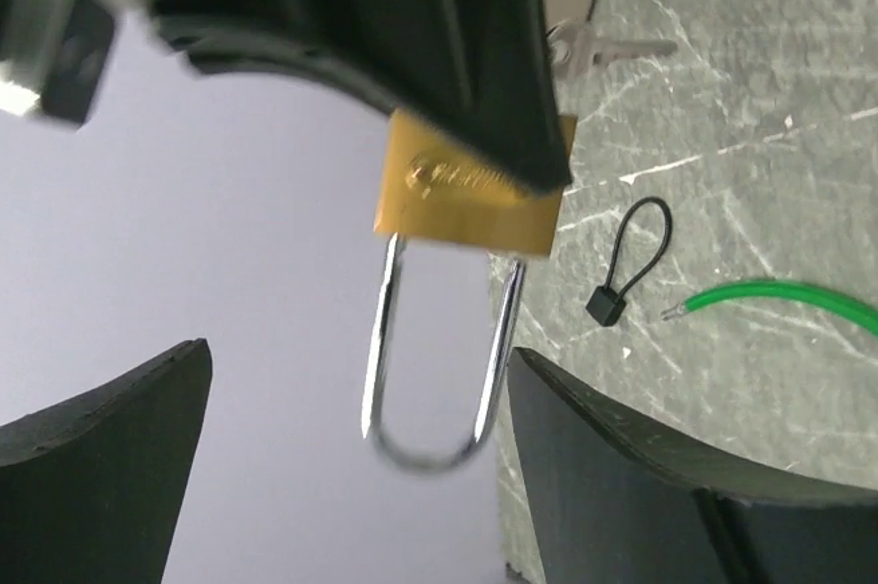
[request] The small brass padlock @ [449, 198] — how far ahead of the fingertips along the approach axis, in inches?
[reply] 2.2 inches
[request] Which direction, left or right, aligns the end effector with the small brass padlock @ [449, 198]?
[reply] right
